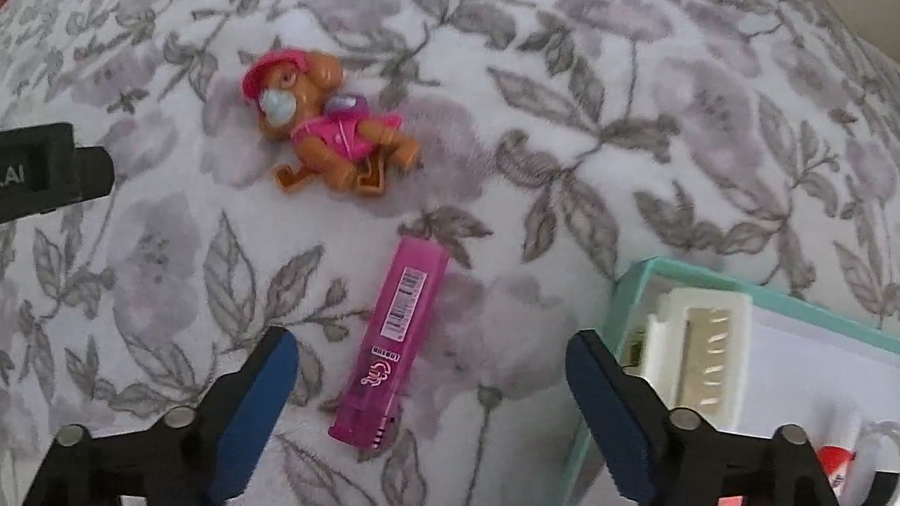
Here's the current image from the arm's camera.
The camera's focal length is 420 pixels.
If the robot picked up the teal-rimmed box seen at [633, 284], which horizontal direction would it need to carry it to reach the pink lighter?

Left

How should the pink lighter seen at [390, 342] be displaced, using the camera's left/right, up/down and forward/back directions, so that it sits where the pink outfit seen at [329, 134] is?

Left 0.026 m, then up 0.077 m, then forward 0.018 m

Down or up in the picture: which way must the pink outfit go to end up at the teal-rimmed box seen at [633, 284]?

Down

